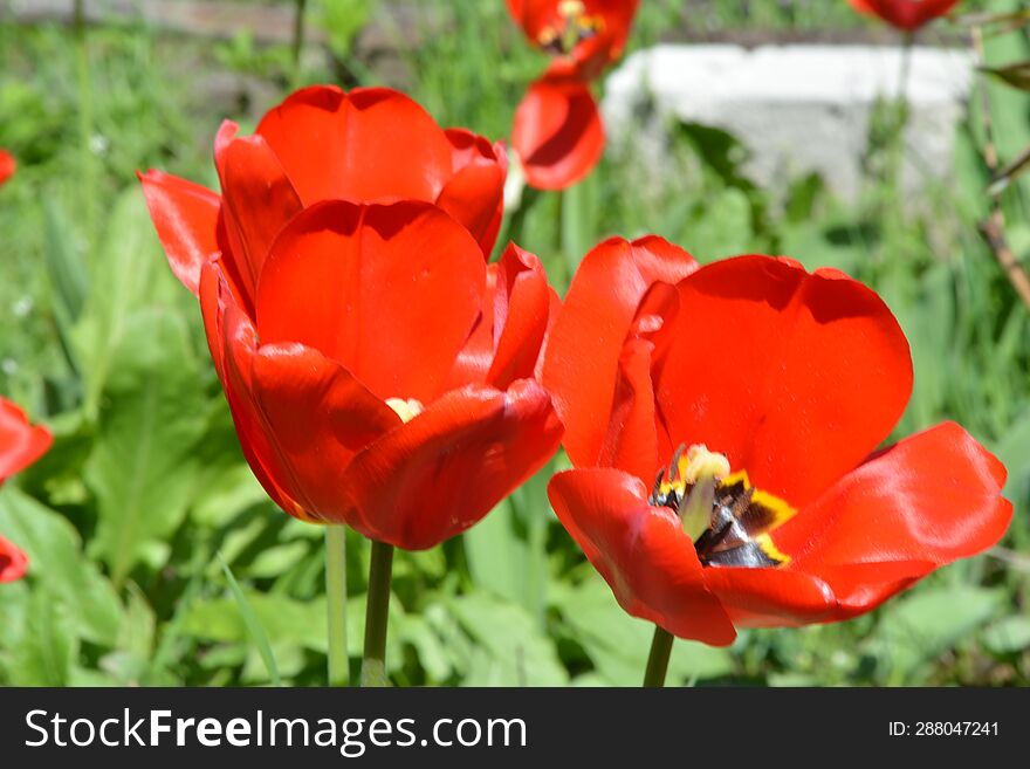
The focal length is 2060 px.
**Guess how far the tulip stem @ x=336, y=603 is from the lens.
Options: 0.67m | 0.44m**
0.44m

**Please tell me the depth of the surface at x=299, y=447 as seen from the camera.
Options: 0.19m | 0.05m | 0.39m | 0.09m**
0.39m

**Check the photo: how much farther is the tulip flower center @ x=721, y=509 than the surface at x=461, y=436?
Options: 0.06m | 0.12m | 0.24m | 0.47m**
0.06m

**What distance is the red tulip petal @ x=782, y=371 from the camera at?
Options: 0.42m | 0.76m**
0.42m

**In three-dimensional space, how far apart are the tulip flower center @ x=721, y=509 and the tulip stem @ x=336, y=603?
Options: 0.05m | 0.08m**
0.08m

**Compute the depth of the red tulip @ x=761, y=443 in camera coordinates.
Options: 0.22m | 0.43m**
0.43m

